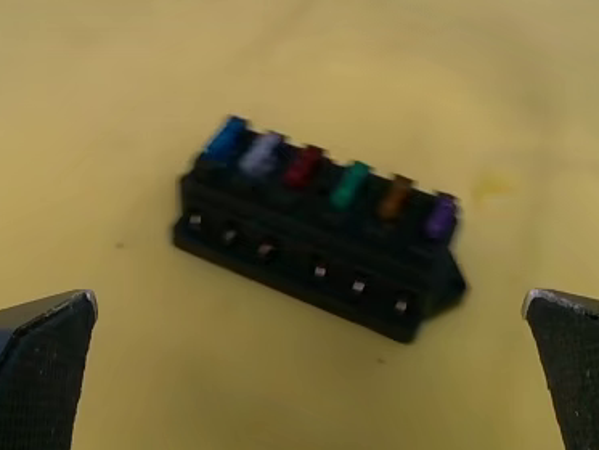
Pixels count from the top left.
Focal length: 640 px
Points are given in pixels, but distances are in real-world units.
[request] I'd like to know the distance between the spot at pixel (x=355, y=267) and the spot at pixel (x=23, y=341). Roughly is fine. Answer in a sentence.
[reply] Measured in 3D, the distance from the spot at pixel (x=355, y=267) to the spot at pixel (x=23, y=341) is 15 centimeters.
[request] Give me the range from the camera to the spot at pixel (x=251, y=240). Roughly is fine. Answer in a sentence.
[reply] The camera is separated from the spot at pixel (x=251, y=240) by 23 centimeters.
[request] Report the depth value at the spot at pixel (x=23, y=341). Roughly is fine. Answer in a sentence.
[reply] Along the camera's viewing axis, the spot at pixel (x=23, y=341) is 7 centimeters out.
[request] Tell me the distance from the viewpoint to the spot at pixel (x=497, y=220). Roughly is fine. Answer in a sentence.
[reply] The camera's distance to the spot at pixel (x=497, y=220) comes out to 26 centimeters.
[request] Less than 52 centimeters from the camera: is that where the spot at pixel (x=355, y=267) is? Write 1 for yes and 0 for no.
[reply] 1
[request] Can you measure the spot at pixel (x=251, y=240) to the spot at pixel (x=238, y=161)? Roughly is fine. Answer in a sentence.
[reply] The spot at pixel (x=251, y=240) and the spot at pixel (x=238, y=161) are 3 centimeters apart.
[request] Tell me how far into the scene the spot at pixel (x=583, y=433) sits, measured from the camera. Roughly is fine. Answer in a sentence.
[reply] Seen from the camera, the spot at pixel (x=583, y=433) lies at a depth of 9 centimeters.
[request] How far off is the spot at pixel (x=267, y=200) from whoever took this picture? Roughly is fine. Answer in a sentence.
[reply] As far as I can tell, the spot at pixel (x=267, y=200) is 22 centimeters from the camera.
